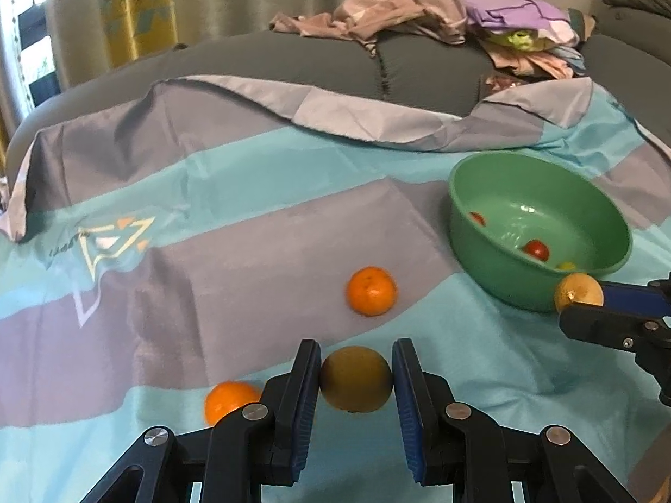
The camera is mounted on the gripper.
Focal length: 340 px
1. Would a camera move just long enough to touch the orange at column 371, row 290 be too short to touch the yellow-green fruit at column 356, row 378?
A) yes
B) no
B
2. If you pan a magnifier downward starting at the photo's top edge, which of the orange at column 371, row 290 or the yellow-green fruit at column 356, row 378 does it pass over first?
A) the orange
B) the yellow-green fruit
A
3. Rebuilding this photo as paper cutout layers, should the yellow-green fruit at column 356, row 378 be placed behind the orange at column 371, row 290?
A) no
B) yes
A
